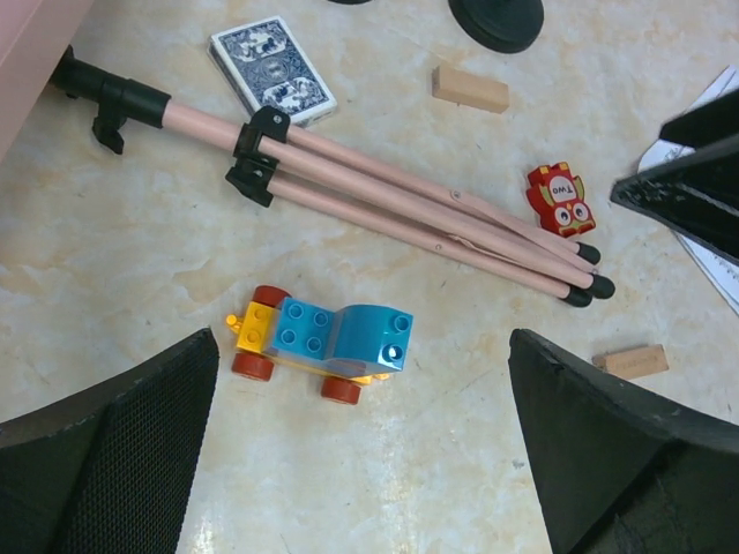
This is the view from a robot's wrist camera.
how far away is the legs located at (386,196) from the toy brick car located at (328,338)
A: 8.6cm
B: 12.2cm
B
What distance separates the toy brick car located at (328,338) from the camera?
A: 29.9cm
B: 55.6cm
A
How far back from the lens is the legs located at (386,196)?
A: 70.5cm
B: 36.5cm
B
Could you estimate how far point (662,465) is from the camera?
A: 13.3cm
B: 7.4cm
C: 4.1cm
B
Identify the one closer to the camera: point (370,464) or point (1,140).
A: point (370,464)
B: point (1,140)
B
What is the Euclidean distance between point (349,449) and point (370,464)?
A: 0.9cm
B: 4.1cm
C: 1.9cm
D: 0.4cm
C
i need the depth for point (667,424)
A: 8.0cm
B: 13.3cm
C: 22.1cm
A
